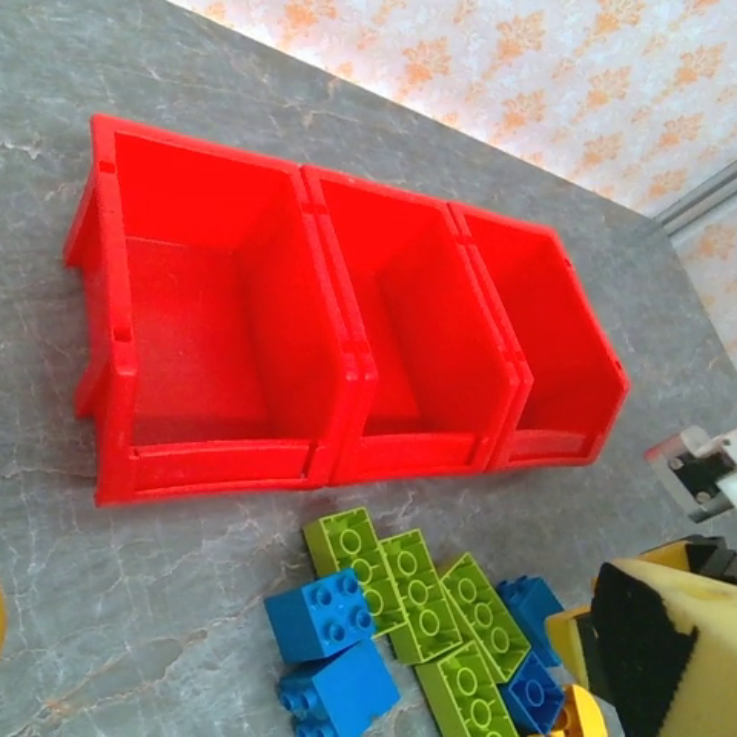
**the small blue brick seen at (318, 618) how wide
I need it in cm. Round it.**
3 centimeters

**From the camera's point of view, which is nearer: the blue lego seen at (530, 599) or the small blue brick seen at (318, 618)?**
the small blue brick

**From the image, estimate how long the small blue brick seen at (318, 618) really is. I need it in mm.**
48 millimeters

